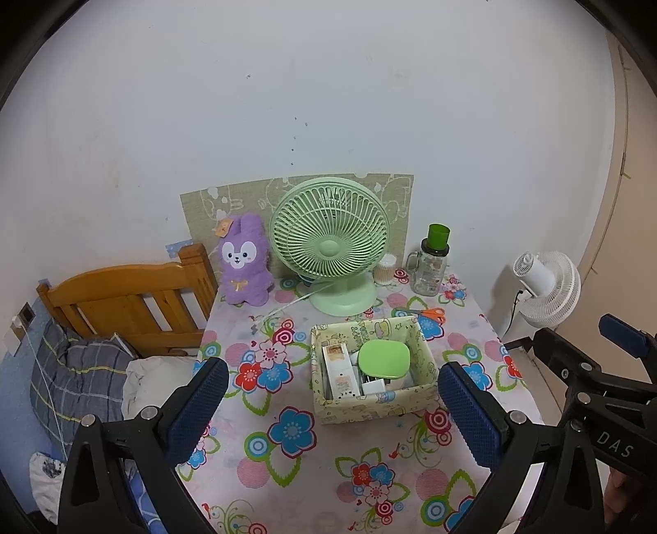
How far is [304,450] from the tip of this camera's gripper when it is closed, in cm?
32.8

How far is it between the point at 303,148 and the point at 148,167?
15.83 inches

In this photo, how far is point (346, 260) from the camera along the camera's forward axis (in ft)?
1.478

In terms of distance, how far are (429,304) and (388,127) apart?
452 mm

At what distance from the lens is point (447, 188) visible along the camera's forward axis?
60.7 cm

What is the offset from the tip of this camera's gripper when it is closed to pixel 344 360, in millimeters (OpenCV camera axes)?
(23, 93, 302)

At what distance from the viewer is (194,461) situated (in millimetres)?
317

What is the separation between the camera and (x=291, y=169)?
0.538 m

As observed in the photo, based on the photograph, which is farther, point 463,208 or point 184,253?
point 463,208

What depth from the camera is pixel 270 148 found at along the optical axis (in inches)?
19.65

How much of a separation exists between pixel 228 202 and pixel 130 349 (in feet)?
2.393

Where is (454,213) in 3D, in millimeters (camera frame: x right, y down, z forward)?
(361, -217, 658)

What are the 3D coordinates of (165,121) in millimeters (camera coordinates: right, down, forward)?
(-388, -387, 397)

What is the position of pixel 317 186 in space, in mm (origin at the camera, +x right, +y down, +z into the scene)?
(-23, -160, 377)

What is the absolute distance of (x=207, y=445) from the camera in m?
0.346

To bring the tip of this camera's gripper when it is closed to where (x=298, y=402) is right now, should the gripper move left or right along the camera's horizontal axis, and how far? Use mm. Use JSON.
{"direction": "left", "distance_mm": 60}

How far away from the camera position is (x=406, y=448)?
348 mm

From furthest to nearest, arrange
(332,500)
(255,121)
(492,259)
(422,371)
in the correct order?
(492,259) > (255,121) > (422,371) > (332,500)

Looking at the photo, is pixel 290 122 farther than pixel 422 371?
Yes

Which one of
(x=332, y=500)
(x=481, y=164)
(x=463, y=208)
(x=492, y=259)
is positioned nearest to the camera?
(x=332, y=500)

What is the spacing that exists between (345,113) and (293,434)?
0.653 m

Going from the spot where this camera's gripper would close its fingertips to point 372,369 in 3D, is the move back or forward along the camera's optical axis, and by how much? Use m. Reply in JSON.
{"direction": "forward", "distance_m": 0.283}

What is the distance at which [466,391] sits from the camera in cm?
8.2

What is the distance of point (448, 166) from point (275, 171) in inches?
17.60

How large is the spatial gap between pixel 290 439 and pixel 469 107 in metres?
0.843

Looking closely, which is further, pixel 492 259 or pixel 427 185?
pixel 492 259

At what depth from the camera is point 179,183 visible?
1.658 ft
